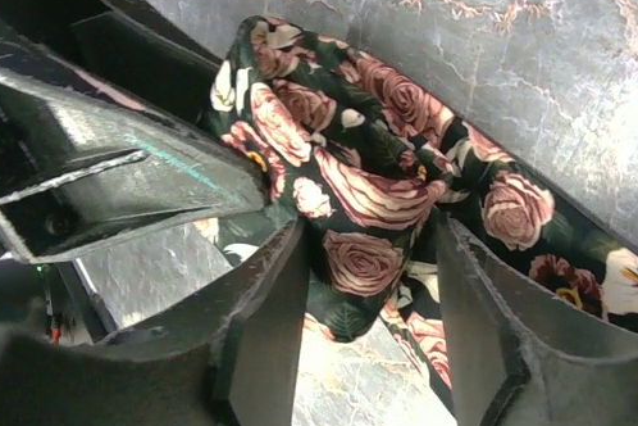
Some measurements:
[INFO] the fabric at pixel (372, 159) distance (gripper tips) (mm): 22
